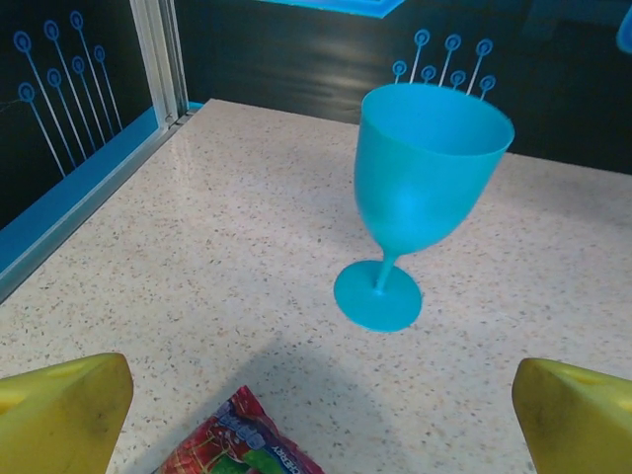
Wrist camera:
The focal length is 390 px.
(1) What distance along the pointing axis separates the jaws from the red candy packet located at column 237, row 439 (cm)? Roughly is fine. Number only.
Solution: 7
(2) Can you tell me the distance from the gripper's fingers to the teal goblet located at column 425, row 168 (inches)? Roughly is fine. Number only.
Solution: 5
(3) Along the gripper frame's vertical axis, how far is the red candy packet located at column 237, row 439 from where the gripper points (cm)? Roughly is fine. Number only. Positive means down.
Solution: 12
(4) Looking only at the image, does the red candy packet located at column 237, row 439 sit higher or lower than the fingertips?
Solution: lower
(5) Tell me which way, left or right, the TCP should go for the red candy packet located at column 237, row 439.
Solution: left
